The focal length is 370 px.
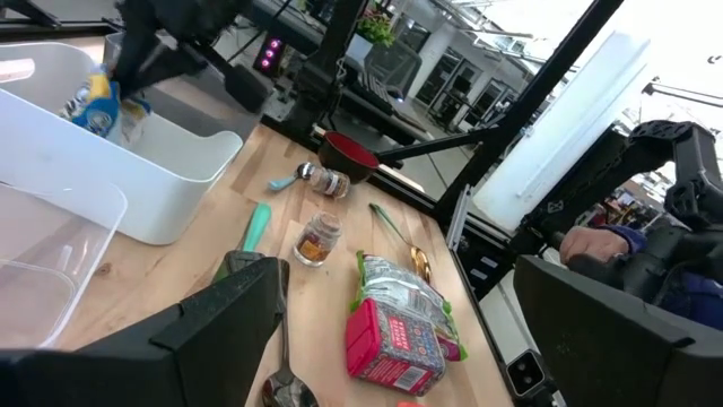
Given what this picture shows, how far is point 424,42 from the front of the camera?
11.871 feet

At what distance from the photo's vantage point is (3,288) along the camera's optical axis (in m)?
0.235

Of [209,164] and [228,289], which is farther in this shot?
[209,164]

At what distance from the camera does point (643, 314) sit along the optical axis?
0.069 meters

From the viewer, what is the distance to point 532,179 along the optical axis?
12.431 ft

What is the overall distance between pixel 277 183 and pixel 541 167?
144.15 inches

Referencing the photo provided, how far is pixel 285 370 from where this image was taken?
295 millimetres

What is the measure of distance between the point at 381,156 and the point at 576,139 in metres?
3.332

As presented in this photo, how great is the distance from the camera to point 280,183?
53.7cm

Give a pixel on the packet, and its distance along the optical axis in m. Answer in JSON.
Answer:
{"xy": [99, 100], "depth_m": 0.302}

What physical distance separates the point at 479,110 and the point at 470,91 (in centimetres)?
21.5

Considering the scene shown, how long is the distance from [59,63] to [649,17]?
14.404ft

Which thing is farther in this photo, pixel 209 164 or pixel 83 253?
pixel 209 164

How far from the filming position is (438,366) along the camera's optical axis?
33.8cm

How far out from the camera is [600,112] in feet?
10.730

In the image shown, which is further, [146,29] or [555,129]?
[555,129]

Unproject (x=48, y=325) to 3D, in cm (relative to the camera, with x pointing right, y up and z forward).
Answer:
(-20.3, -7.6, 23.2)

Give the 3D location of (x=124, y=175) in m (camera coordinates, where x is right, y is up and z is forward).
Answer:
(-0.198, 0.026, 0.299)
